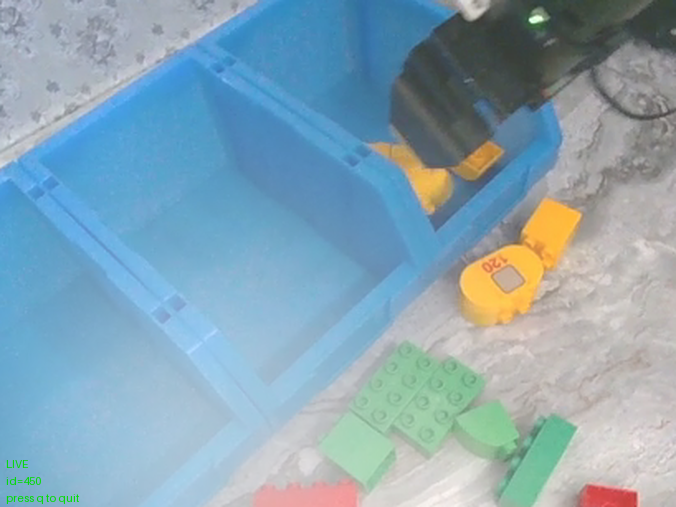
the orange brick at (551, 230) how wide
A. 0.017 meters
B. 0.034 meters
B. 0.034 meters
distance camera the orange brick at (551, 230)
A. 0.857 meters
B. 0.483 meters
B. 0.483 meters
